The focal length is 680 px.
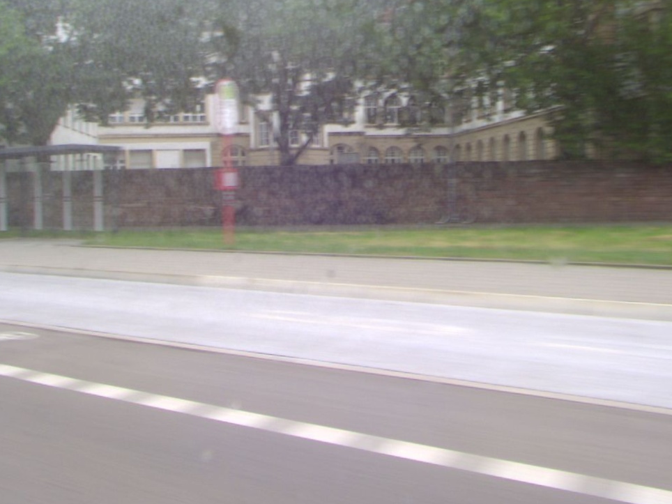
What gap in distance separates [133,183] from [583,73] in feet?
58.3

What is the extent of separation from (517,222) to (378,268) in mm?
16212

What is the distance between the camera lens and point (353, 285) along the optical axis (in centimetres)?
1003

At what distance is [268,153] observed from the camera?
182 feet

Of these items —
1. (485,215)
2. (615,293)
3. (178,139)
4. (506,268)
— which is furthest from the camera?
(178,139)

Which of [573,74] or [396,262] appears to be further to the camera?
[573,74]

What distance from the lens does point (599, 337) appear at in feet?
24.2

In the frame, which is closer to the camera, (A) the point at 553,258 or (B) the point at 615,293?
(B) the point at 615,293

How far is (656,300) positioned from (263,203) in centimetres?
2004

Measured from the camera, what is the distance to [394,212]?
26758 mm

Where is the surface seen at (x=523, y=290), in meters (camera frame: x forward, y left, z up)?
(9.24, -2.49, -0.48)

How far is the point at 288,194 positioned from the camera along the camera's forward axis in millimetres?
26986

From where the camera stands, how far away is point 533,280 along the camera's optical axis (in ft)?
32.7

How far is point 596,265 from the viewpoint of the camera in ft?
36.2

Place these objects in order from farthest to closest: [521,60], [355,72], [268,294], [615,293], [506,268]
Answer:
1. [521,60]
2. [355,72]
3. [506,268]
4. [268,294]
5. [615,293]

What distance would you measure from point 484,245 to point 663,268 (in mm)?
4221

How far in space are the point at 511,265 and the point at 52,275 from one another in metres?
8.59

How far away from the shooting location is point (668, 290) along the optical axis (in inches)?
352

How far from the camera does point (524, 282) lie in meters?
9.84

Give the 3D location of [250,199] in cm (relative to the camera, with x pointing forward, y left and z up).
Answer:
(2716, 342, 203)

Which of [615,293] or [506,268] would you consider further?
[506,268]

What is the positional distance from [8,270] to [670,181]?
77.0 ft

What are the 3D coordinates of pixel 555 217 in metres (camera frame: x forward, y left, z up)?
(26.62, -8.38, 1.29)
